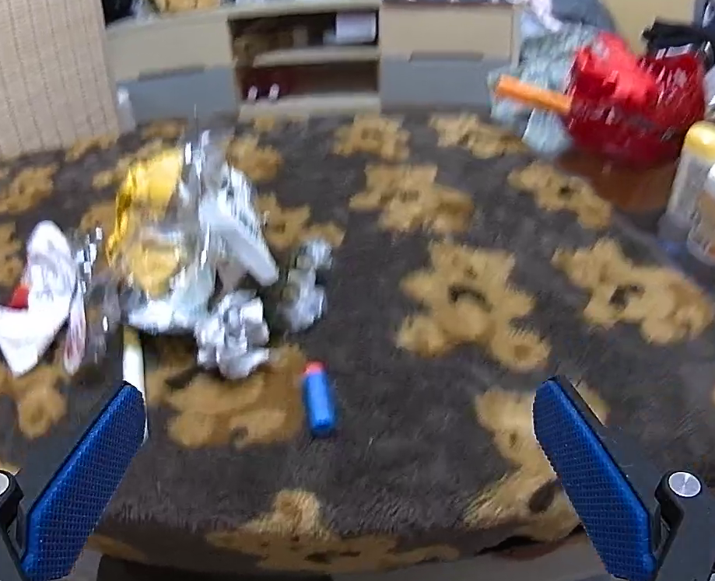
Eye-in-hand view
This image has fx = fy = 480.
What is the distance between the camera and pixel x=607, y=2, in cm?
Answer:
roughly 145.4 cm
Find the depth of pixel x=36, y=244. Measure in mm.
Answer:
roughly 306 mm
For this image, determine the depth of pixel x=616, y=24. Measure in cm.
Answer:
roughly 147.6 cm
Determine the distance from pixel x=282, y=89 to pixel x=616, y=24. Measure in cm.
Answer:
roughly 135.2 cm
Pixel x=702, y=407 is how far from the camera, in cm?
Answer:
roughly 23.8 cm
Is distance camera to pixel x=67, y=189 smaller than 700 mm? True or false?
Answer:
true
